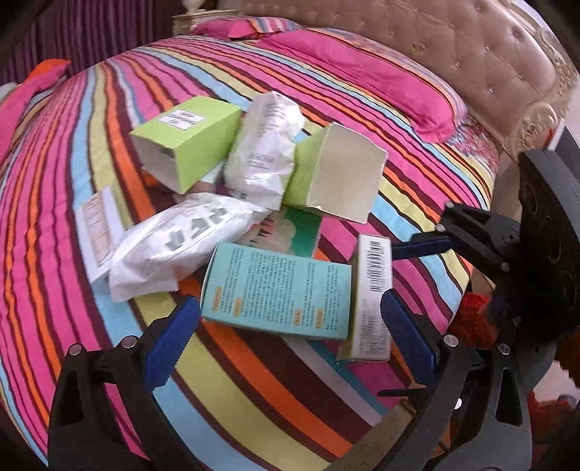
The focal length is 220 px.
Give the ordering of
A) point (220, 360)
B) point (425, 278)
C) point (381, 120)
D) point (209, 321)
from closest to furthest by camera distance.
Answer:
point (209, 321), point (220, 360), point (425, 278), point (381, 120)

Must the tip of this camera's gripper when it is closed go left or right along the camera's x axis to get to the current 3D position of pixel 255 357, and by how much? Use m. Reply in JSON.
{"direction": "left", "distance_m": 0.024}

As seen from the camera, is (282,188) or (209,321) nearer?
(209,321)

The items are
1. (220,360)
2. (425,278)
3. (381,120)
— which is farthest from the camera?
(381,120)

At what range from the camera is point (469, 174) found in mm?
343

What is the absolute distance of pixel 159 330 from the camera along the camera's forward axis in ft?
0.241

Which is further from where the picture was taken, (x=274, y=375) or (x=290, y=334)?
(x=274, y=375)

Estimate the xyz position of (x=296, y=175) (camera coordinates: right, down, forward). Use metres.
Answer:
(0.005, -0.043, 0.155)

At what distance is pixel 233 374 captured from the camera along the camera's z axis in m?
0.131

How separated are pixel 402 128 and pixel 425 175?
0.463ft

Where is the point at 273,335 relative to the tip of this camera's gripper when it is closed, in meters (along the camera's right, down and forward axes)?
(-0.012, 0.037, 0.020)

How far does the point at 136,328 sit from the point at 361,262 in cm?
17.2

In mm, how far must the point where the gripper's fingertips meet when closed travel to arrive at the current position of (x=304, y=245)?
49

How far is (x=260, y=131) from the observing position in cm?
15.0

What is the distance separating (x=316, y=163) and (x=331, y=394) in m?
0.160

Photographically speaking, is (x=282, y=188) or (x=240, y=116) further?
(x=240, y=116)

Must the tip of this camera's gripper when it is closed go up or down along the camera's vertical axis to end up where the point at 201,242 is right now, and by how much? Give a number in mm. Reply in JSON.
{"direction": "up", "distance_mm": 31}

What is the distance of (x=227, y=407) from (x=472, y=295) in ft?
1.477

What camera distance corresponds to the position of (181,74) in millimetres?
366

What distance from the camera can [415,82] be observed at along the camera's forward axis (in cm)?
39.4

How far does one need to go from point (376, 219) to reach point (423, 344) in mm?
176

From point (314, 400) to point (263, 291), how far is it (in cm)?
9.6

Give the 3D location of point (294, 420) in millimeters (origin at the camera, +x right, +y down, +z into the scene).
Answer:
(3, 132, 119)

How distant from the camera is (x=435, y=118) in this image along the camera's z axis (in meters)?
0.364

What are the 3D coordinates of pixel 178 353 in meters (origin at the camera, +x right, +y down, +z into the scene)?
(-0.049, 0.051, 0.079)

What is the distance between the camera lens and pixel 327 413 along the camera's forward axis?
12.6cm

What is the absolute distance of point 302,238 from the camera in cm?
17.2
